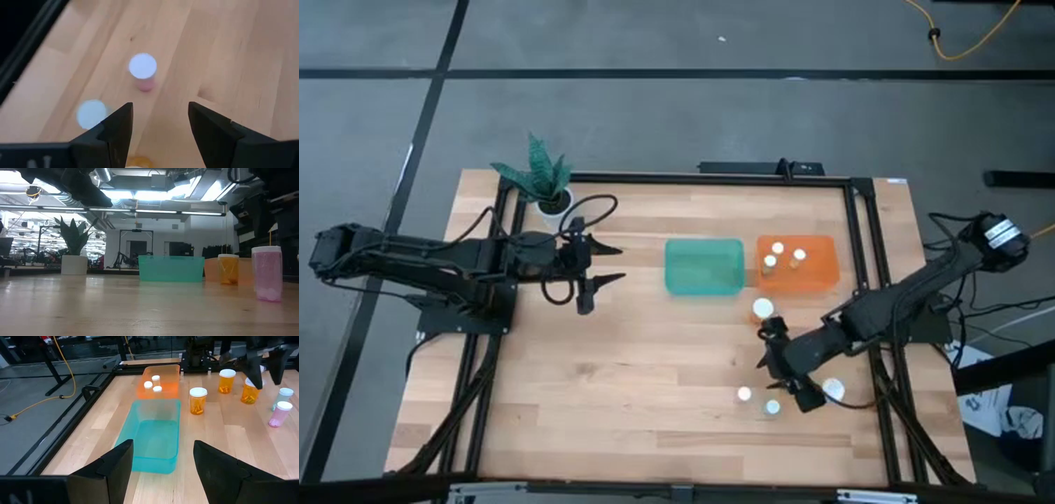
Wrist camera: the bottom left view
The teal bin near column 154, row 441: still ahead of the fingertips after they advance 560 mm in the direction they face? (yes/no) no
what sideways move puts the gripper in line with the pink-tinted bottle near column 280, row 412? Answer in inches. right: 11.1 in
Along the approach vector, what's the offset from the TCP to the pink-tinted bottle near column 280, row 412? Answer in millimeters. 229 mm
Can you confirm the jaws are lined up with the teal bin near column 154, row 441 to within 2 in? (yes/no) no
